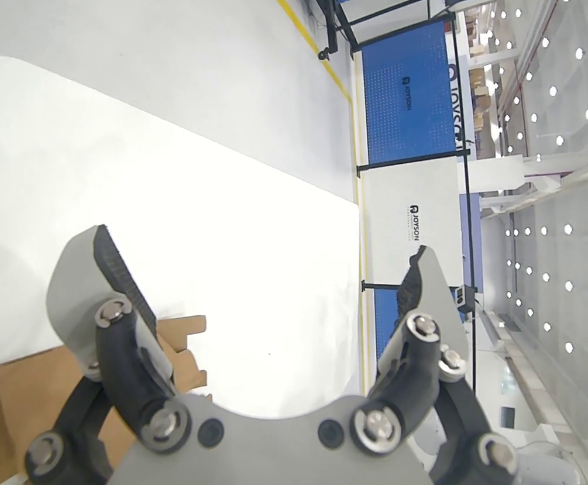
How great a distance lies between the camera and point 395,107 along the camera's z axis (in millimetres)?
3362

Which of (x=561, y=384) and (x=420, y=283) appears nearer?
(x=420, y=283)

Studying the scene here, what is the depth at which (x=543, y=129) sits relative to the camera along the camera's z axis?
14.880ft

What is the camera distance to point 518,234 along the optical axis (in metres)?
6.088

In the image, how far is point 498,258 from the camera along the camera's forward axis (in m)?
6.276

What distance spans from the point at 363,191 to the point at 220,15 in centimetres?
261.6

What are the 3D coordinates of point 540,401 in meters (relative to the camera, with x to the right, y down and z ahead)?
(4.134, 2.659, 4.660)

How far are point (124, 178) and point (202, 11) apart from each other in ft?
4.520

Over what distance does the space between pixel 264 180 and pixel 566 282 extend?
683.2 centimetres

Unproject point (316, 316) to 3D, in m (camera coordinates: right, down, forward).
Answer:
(0.053, 0.175, 0.672)

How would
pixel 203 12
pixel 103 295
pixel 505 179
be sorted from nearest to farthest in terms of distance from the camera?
pixel 103 295 → pixel 203 12 → pixel 505 179

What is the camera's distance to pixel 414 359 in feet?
0.266

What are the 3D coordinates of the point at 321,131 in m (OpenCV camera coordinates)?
(0.240, -0.965, 2.436)

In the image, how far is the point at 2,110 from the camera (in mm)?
154

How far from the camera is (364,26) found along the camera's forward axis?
10.562ft

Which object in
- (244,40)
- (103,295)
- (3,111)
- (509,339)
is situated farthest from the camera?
(509,339)

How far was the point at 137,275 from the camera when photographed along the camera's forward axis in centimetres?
24.1

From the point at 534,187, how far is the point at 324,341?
6182mm

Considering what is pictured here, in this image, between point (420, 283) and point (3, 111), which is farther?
point (3, 111)

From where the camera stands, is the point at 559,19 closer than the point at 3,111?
No

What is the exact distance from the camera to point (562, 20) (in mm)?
3585

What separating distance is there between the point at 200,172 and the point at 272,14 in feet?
6.533

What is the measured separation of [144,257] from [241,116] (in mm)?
1352
